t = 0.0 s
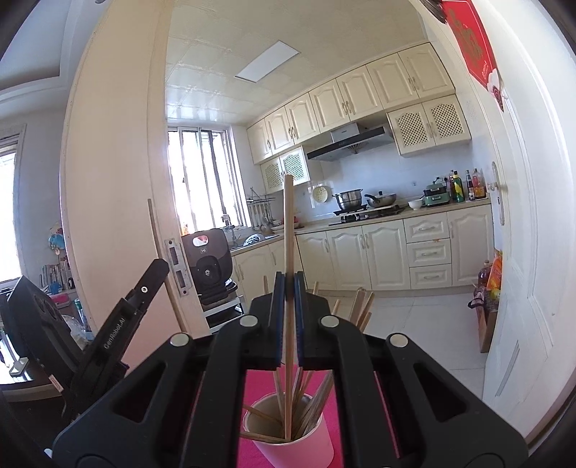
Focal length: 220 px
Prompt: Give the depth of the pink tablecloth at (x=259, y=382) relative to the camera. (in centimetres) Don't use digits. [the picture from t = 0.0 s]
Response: thirty-four centimetres

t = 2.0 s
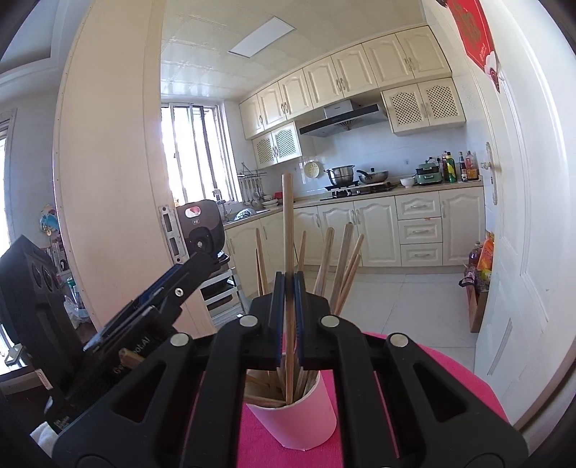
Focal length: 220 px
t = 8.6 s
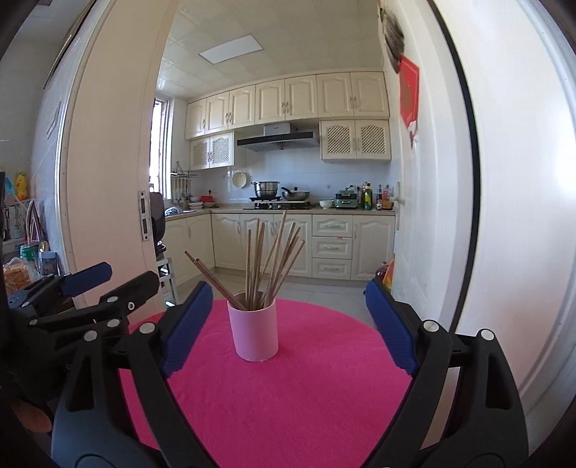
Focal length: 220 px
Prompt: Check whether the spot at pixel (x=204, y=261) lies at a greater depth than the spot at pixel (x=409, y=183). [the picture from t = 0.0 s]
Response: no

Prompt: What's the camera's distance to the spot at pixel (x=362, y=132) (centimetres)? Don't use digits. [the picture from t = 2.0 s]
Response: two hundred twenty-two centimetres

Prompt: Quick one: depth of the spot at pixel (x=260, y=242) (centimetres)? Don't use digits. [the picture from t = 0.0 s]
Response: two hundred eleven centimetres

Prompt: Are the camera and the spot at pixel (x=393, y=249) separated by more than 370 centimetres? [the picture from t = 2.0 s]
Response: no

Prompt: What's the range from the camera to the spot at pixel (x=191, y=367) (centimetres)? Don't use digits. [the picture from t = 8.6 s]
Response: thirty centimetres

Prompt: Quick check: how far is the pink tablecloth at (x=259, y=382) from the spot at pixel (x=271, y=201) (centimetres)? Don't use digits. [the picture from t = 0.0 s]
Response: two hundred eighty-three centimetres

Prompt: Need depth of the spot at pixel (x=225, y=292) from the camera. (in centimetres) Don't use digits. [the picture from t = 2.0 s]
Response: ninety-eight centimetres

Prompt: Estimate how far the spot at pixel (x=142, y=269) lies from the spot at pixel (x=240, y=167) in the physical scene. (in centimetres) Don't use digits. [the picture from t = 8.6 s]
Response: two hundred fifty-one centimetres

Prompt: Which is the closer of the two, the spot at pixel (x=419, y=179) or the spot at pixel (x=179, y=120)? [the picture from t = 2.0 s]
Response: the spot at pixel (x=419, y=179)

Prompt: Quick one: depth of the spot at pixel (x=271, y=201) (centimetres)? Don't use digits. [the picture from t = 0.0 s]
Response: three hundred ten centimetres

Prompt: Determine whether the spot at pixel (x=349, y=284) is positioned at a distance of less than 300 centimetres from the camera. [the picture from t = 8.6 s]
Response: yes

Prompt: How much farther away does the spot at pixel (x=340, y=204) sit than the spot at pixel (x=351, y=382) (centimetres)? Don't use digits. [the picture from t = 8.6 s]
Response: one hundred ninety-six centimetres

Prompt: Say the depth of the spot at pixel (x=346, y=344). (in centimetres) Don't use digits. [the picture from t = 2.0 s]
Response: six centimetres

